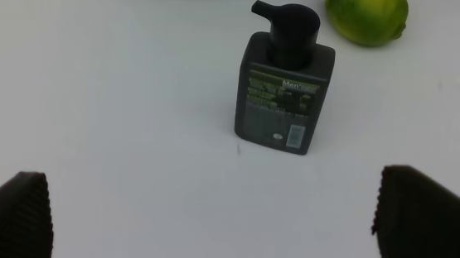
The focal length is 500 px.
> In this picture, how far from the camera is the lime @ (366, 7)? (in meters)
0.461
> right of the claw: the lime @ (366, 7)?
yes
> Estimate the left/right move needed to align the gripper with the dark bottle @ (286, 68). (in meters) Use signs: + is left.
-0.057
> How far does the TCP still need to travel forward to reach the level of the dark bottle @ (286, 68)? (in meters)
0.213
